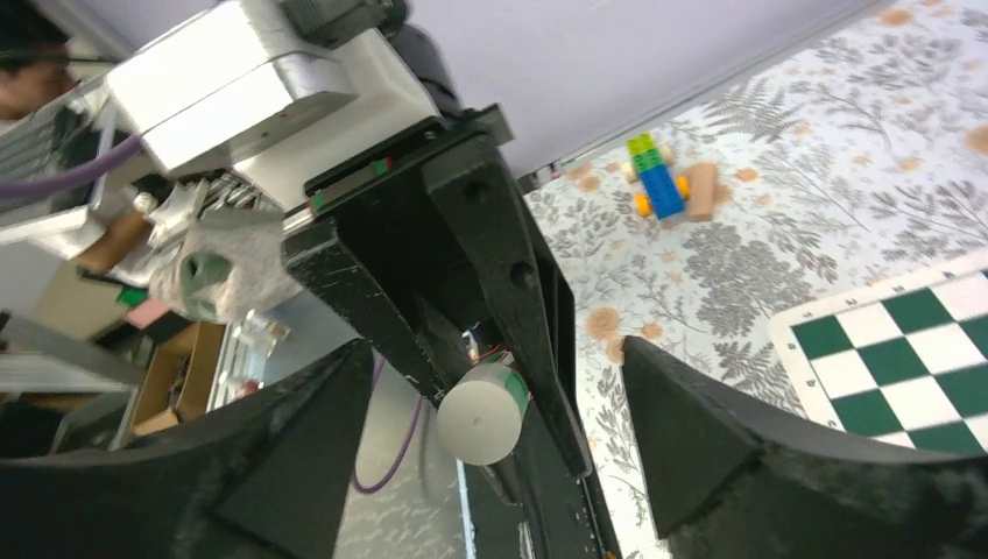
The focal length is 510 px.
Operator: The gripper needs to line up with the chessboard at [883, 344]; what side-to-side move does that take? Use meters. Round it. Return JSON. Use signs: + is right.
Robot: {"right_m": 0.33}
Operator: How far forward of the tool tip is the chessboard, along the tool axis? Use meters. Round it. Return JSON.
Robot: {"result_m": 0.15}
